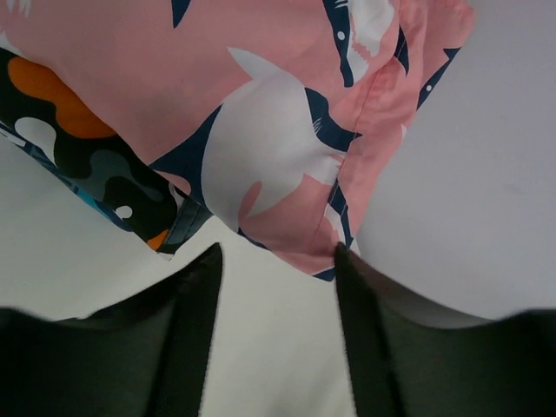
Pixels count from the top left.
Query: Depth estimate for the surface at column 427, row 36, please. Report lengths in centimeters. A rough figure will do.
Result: It's about 23 cm away.
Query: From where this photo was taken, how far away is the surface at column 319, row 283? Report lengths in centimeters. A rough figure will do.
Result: 39 cm or so.
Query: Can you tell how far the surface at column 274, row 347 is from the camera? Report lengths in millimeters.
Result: Roughly 334 mm.
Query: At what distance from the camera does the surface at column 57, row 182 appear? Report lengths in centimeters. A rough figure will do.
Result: It's about 18 cm away.
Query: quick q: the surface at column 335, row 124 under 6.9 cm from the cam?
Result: no
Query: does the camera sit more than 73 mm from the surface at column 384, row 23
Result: yes
